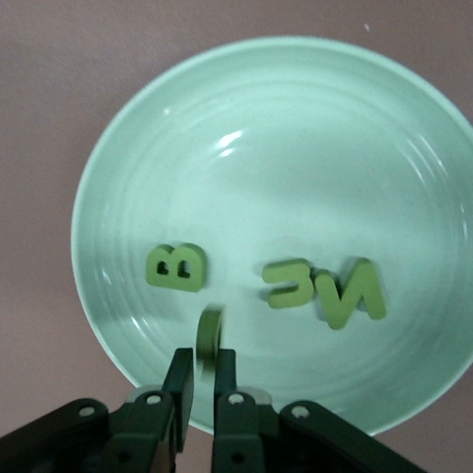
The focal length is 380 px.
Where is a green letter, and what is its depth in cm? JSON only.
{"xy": [210, 334], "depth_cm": 15.2}
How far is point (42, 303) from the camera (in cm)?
23.1
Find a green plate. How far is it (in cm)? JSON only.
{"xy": [156, 108], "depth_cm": 17.1}
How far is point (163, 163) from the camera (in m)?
0.190
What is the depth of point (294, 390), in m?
0.211
